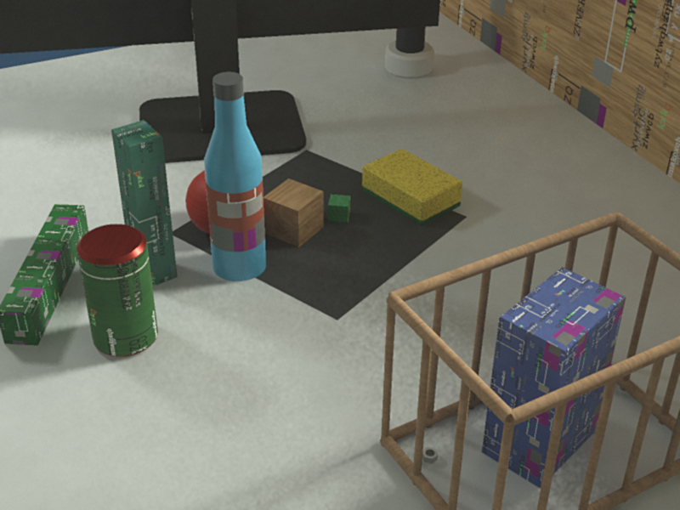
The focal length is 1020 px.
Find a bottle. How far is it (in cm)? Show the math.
Pixel: (234, 187)
Edges: (205, 178), (261, 175)
Size in pixels = √((261 - 205)² + (178 - 175)²) = 56 px
Physical size ≈ 5.8 cm
Distance from the camera = focal length · physical size / size in pixels = 1020 · 5.8 / 56 = 105.6 cm
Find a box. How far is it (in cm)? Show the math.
Pixel: (42, 276)
Edges: (22, 264), (66, 284)
Size in pixels = √((66 - 22)² + (284 - 264)²) = 48 px
Physical size ≈ 5.3 cm
Distance from the camera = focal length · physical size / size in pixels = 1020 · 5.3 / 48 = 112.6 cm
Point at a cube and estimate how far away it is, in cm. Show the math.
Pixel: (338, 208)
Edges: (339, 195), (339, 221)
Size in pixels = 221 - 195 = 26 px
Physical size ≈ 3.2 cm
Distance from the camera = focal length · physical size / size in pixels = 1020 · 3.2 / 26 = 125.5 cm
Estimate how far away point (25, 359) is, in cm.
101.4
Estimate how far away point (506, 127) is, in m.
1.410
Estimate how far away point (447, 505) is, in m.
0.854
